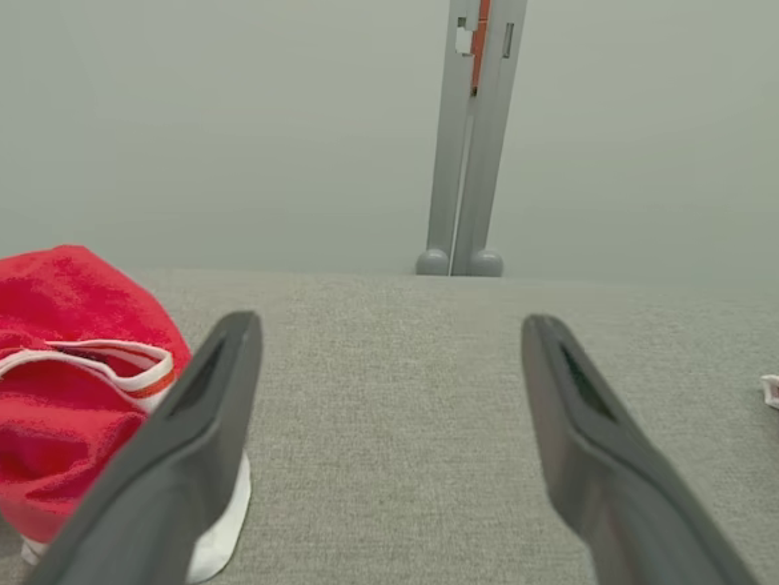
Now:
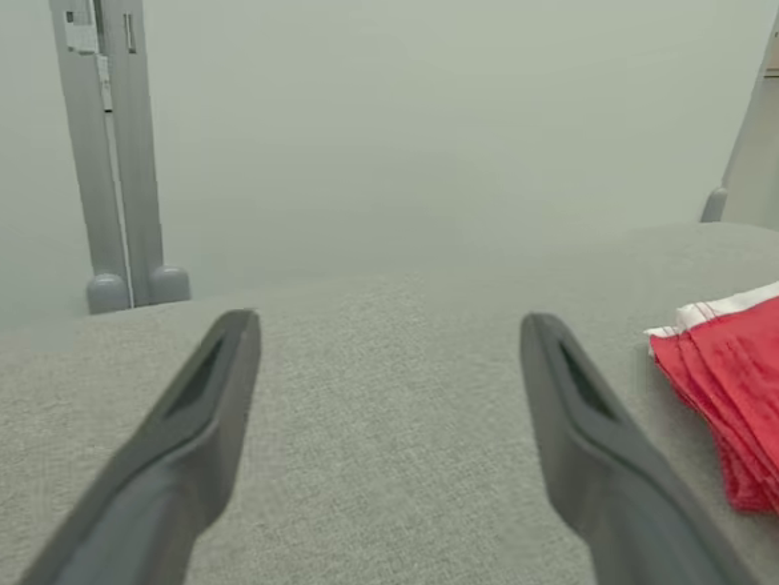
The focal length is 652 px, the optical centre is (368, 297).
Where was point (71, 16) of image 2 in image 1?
[462, 21]
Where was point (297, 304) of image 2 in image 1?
[659, 300]
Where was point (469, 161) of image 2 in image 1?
out of view
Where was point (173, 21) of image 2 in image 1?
[547, 31]
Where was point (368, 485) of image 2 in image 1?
[763, 464]
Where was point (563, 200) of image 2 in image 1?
out of view
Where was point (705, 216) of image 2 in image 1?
out of view
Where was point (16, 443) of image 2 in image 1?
[447, 360]
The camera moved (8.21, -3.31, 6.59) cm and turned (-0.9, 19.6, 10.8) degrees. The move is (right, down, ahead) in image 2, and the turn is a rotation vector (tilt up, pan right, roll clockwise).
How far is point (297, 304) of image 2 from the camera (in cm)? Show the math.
In image 1: (659, 300)
Lens distortion: small
Corrected for the turn = (659, 300) rotated by (0.9, -19.6, -10.8) degrees = (415, 260)
Parallax in x = 415 - 297 = 118 px
Pixels from centre = 415 - 368 = 47 px
Depth = (focal length * move right - pixels from centre * move ahead) / parallax = (652 * 8.21 - 47 * 6.59) / 118 = (5352.92 - 309.73) / 118 = 5043.19 / 118 = 42.7 cm
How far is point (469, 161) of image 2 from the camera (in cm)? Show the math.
In image 1: out of view, so can't triangulate
Estimated depth ~ 85.4 cm
